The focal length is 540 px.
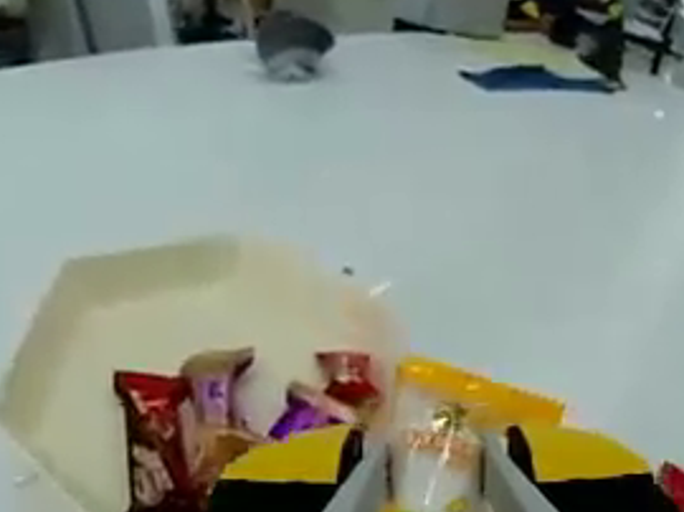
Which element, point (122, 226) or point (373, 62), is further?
point (373, 62)

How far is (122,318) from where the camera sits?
0.293 metres

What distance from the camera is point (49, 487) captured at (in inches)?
8.24

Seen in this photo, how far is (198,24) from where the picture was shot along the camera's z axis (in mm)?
3540

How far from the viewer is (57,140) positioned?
482 millimetres

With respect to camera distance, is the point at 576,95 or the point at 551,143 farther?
the point at 576,95

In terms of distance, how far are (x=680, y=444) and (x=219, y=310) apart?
296 millimetres

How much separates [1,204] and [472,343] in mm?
378

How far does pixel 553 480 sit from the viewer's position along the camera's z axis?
7.9 centimetres

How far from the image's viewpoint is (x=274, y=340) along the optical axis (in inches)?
12.20

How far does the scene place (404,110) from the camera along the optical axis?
71.0cm

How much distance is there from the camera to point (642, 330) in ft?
1.208

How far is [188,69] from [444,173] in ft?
1.358

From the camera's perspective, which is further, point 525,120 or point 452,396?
point 525,120

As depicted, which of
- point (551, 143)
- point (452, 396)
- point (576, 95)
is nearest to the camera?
point (452, 396)

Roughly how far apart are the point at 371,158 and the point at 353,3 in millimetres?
4348

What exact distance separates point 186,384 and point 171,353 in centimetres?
3.8

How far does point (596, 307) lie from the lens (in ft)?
1.273

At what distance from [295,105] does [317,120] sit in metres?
0.052

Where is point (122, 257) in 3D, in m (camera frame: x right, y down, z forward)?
(-0.129, 0.004, 0.299)

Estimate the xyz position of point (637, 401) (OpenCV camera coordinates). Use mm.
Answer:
(187, 102, 306)

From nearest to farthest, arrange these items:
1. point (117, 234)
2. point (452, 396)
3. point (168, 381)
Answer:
point (452, 396) < point (168, 381) < point (117, 234)

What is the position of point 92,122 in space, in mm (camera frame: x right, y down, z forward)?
(-275, -133, 527)
